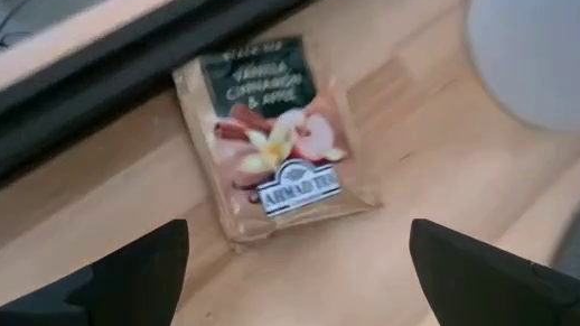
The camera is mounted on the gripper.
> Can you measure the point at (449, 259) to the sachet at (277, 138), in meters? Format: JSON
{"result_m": 0.073}
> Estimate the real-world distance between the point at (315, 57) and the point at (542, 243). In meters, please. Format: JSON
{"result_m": 0.131}
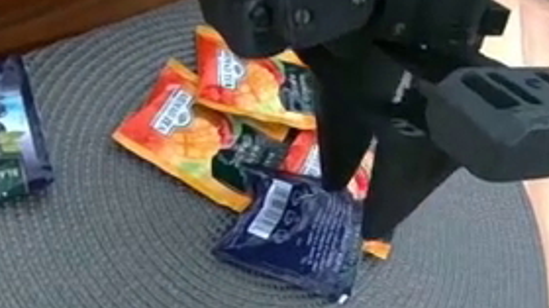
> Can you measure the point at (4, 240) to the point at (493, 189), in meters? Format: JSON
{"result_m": 0.291}
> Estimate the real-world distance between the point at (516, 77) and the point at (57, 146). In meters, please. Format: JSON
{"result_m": 0.218}
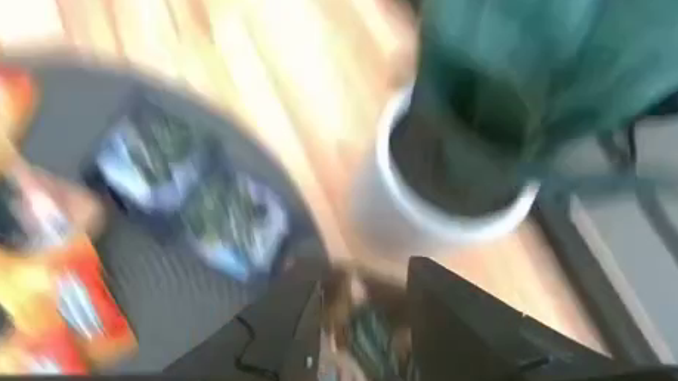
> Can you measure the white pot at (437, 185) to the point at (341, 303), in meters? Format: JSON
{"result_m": 0.081}
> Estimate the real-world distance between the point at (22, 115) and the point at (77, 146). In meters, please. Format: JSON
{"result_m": 0.039}
